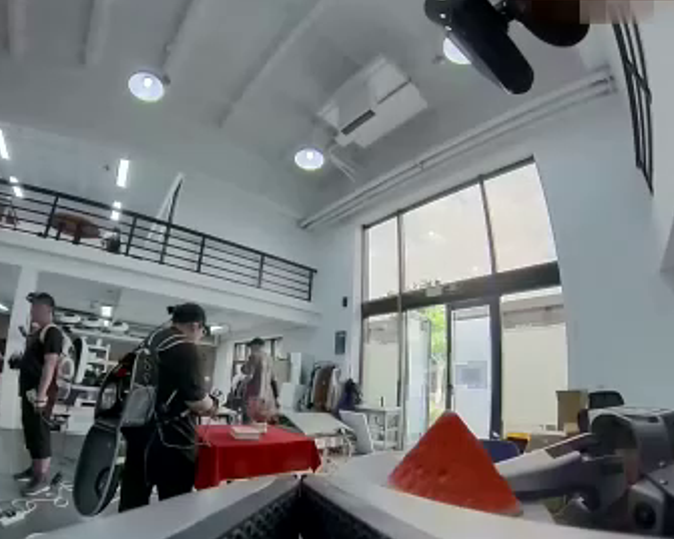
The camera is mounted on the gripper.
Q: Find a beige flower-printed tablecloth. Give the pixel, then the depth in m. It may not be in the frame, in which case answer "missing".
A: missing
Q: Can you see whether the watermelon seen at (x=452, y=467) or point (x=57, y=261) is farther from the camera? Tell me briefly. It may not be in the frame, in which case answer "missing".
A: Of the watermelon seen at (x=452, y=467) and point (x=57, y=261), the one sitting further away is point (x=57, y=261).
